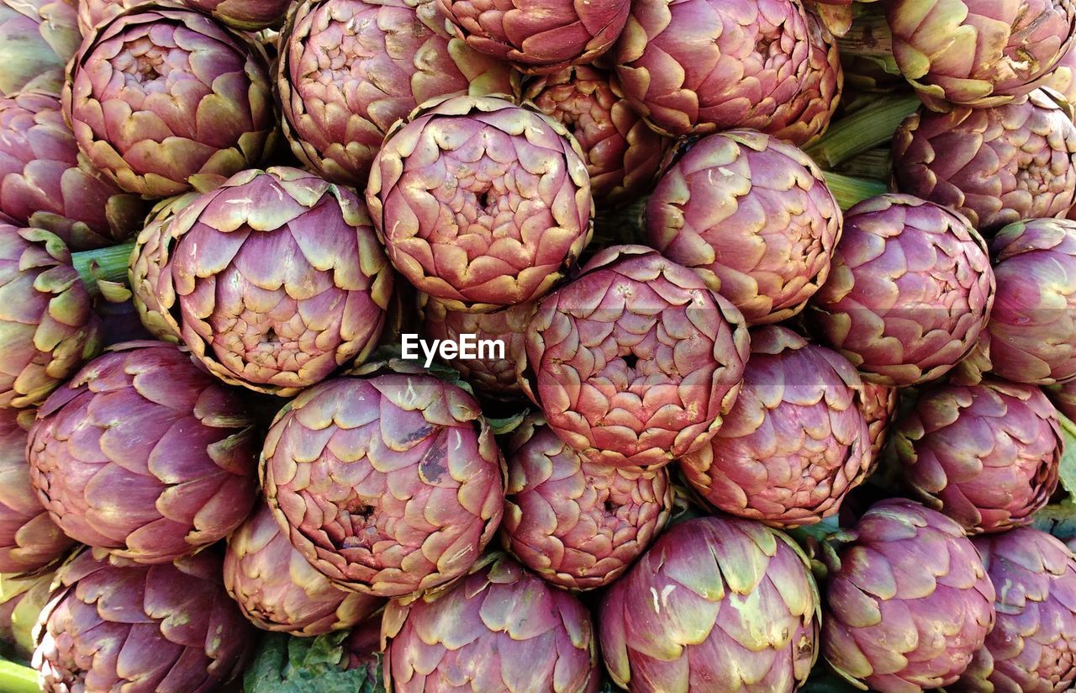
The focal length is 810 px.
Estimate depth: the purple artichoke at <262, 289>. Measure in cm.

28 cm or so.

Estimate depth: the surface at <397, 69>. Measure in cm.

30 cm or so.

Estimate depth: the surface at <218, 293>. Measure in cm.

28 cm or so.

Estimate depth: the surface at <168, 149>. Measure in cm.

32 cm or so.

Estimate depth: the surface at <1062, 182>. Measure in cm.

37 cm or so.

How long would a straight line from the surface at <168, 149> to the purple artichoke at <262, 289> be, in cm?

Looks like 9 cm.

